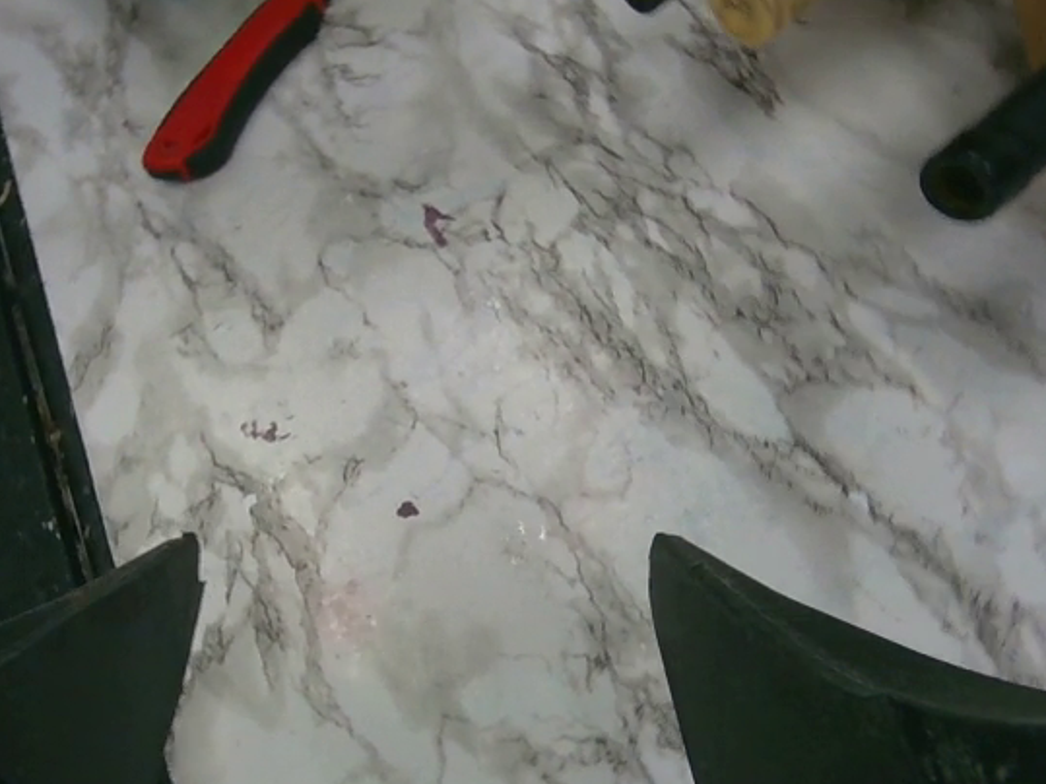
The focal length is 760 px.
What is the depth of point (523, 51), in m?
0.402
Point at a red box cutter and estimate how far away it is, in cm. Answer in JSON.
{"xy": [195, 140], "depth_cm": 40.1}
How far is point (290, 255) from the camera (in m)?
0.392
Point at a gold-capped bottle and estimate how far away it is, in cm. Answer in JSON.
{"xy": [746, 24], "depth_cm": 23.2}
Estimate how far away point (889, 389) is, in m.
0.316
